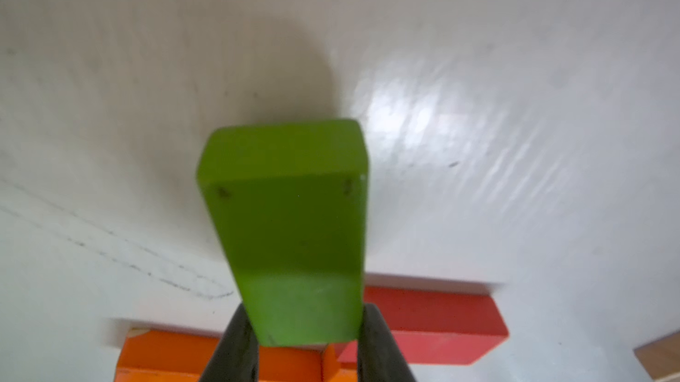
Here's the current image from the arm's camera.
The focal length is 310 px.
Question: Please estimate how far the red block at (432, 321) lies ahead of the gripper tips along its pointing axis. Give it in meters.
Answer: 0.010 meters.

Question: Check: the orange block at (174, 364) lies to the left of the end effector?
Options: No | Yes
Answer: Yes

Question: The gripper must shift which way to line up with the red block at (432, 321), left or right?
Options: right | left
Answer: right

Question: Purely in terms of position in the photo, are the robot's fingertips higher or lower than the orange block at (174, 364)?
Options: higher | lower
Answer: higher

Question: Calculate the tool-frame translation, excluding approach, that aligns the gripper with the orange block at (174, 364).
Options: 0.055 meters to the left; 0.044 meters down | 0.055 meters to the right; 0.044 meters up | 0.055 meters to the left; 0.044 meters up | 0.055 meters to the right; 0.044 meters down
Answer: 0.055 meters to the left; 0.044 meters down

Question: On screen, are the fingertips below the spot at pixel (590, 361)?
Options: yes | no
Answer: no

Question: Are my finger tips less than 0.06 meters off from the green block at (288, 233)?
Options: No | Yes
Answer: Yes

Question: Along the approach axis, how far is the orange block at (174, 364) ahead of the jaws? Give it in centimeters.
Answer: 1.3 centimeters.

